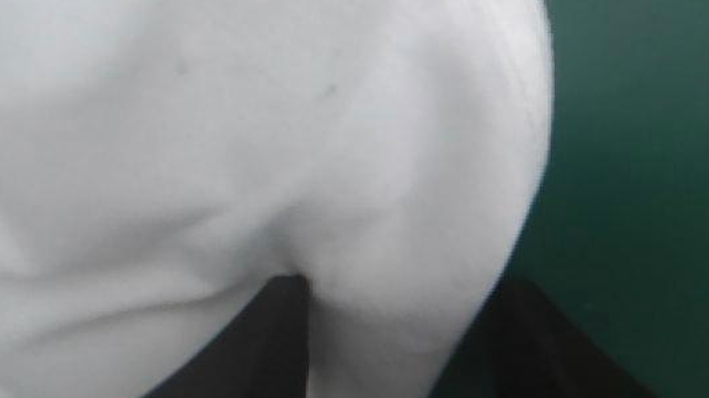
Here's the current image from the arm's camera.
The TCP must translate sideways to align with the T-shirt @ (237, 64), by 0.03 m left.
